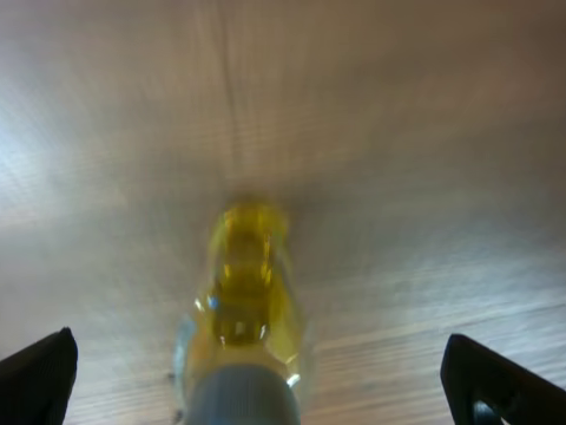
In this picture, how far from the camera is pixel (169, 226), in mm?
About 236 millimetres from the camera.

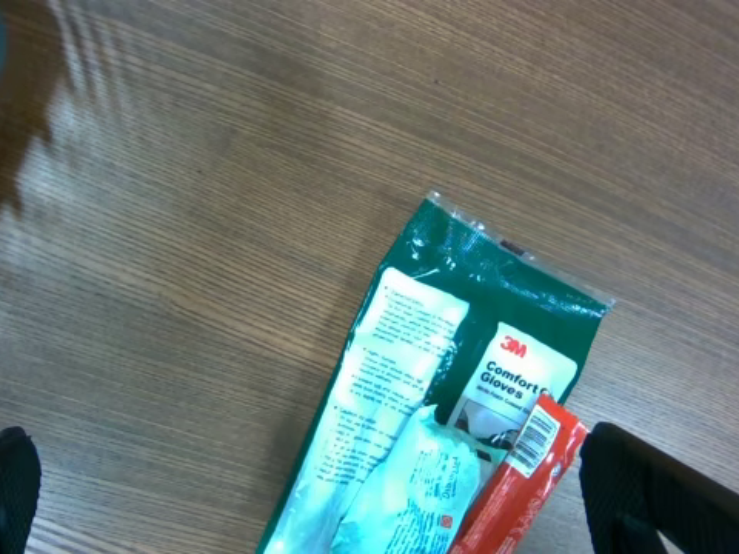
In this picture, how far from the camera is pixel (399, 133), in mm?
About 283 millimetres from the camera.

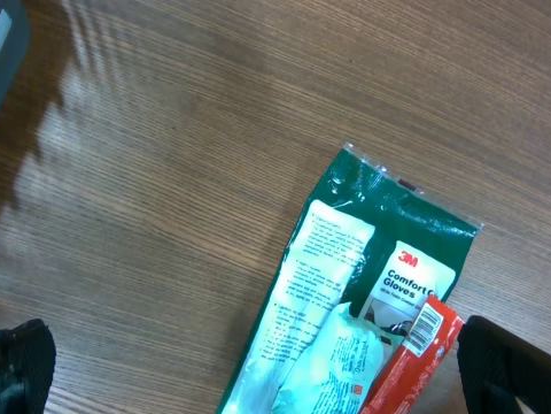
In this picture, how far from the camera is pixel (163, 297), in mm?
About 260 millimetres from the camera.

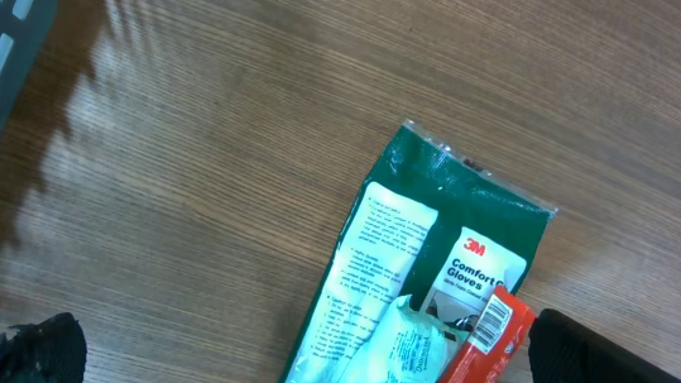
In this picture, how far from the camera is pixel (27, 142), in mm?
About 233 millimetres from the camera.

